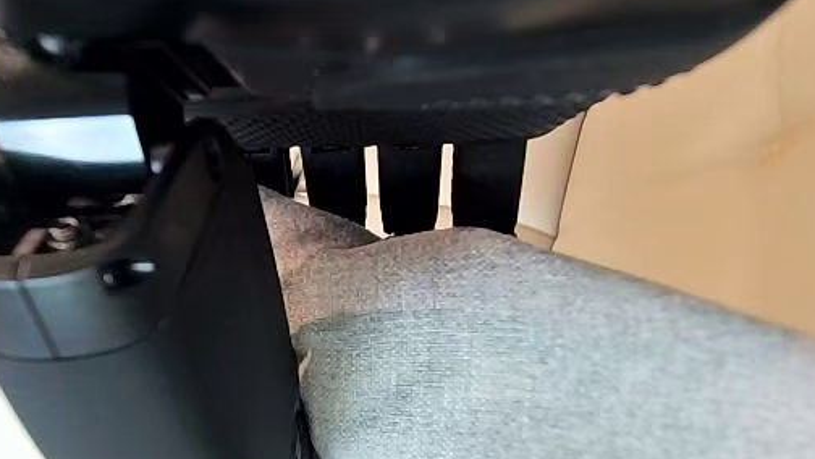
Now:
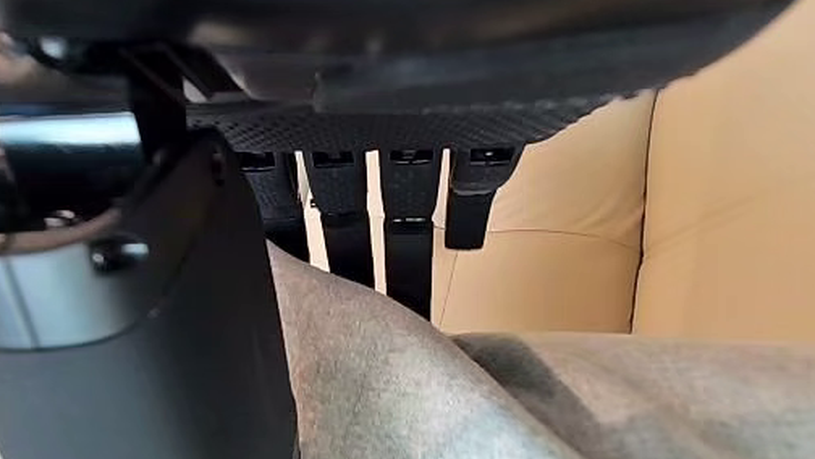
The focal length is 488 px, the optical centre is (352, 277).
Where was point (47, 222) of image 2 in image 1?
on the gripper
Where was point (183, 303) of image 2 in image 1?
on the gripper
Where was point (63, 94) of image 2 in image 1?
on the gripper
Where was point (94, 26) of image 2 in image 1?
on the gripper
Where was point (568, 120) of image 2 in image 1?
on the gripper
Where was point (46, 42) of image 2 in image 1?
on the gripper
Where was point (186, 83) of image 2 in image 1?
on the gripper
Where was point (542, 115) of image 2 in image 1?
on the gripper
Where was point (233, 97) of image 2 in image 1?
on the gripper
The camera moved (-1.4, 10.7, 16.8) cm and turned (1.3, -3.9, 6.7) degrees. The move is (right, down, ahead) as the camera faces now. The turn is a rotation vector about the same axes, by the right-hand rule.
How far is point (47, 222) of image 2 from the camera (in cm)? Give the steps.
Same point in image 1: it moves with the camera, so can't triangulate
Depth ≈ 5.6 cm
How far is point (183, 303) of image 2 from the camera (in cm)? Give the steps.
Same point in image 1: it moves with the camera, so can't triangulate
Depth ≈ 5.5 cm
